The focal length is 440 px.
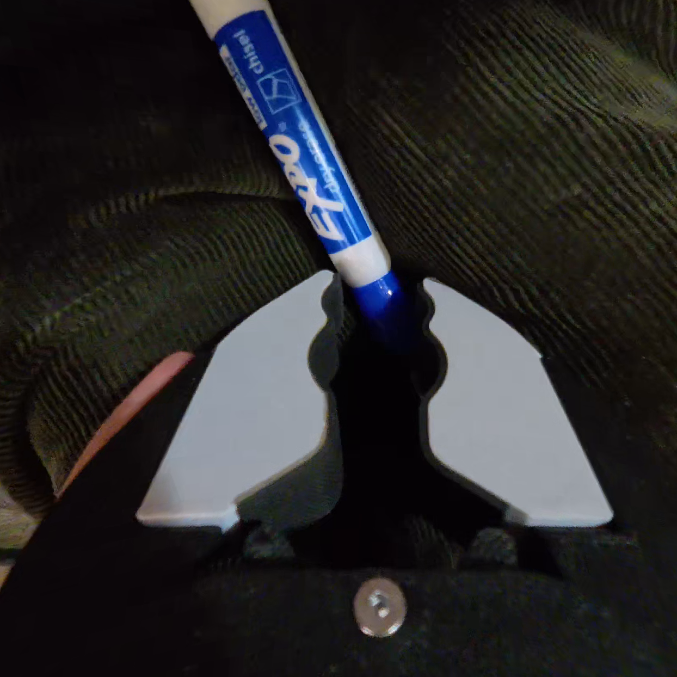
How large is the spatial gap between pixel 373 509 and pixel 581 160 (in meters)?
0.100

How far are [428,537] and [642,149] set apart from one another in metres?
0.107

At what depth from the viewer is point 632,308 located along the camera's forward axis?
9.5cm

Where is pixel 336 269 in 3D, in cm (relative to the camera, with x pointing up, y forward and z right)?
(2.1, 13.1, 0.0)

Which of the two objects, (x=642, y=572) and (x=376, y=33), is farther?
(x=376, y=33)

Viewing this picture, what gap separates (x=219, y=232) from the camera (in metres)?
0.118

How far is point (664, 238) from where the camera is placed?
0.092 meters

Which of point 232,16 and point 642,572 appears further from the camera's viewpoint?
point 232,16

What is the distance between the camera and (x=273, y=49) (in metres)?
0.106

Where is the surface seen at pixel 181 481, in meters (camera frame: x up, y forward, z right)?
(-0.022, 0.073, -0.024)

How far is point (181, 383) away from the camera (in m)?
0.091

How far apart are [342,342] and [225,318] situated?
1.30 inches

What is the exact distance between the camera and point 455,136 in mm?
102

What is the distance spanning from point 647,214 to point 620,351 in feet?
0.107

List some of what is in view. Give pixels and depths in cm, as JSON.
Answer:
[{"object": "blue marker", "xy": [283, 118], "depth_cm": 10.9}]

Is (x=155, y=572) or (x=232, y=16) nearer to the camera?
(x=155, y=572)

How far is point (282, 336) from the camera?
0.101m

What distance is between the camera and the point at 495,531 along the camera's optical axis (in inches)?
2.41
